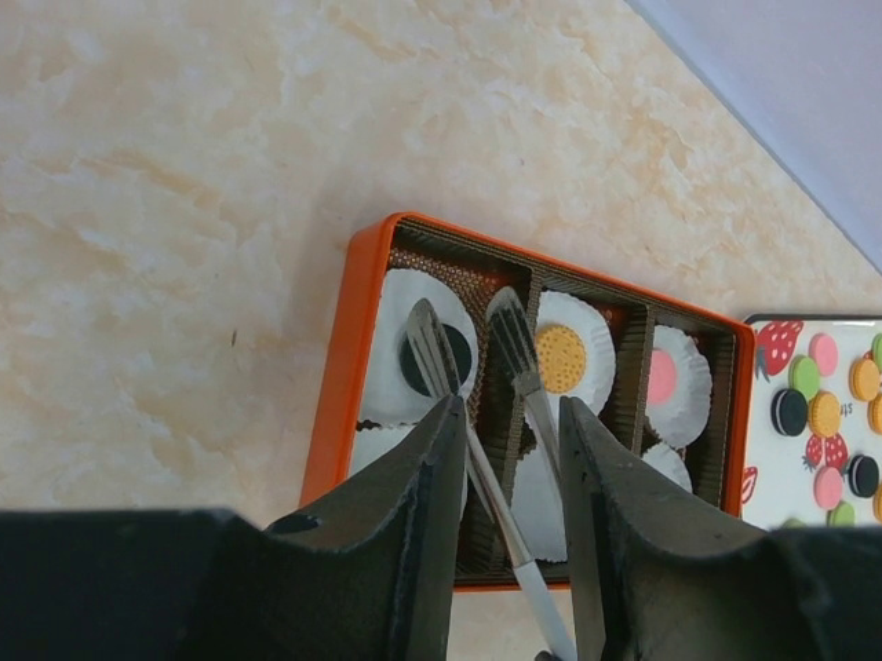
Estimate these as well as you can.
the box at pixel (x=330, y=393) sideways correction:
Left by 10cm
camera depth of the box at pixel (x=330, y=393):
33cm
